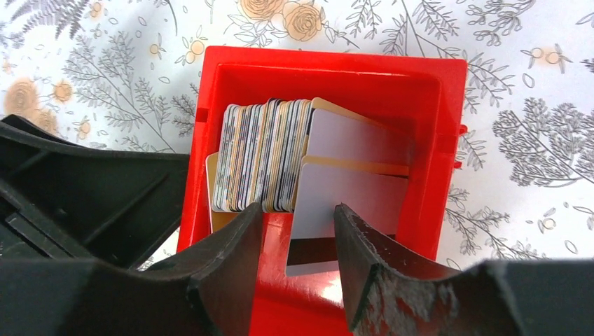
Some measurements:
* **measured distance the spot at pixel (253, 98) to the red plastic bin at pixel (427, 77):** 93 mm.
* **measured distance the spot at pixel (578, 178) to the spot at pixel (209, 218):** 207 mm.
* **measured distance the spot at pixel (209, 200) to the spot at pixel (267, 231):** 76 mm.
